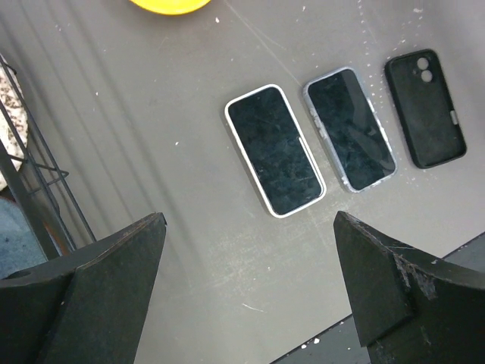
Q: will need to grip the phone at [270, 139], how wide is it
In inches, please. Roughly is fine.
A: 3 in
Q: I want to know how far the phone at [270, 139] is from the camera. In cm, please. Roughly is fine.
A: 35 cm
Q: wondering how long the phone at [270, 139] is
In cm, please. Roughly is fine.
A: 15 cm
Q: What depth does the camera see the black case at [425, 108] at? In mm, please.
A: 392 mm
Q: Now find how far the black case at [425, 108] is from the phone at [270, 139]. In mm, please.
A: 220 mm
